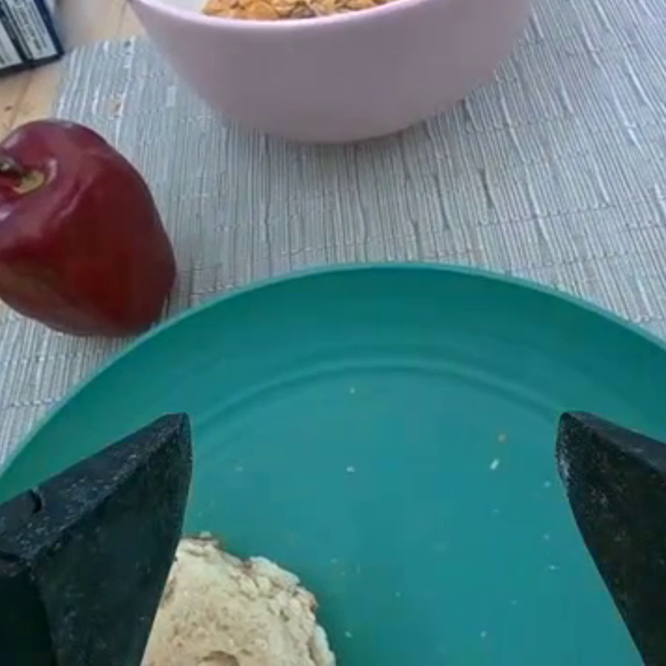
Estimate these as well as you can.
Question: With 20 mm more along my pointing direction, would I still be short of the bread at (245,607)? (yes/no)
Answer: Yes

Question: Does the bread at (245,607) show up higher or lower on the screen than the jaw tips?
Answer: The bread at (245,607) is lower in the 2D image.

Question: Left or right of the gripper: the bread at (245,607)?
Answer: Pretty sure it's left.

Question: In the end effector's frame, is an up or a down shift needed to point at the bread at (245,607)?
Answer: Move down.

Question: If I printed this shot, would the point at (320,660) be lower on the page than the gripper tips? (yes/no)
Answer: Yes.

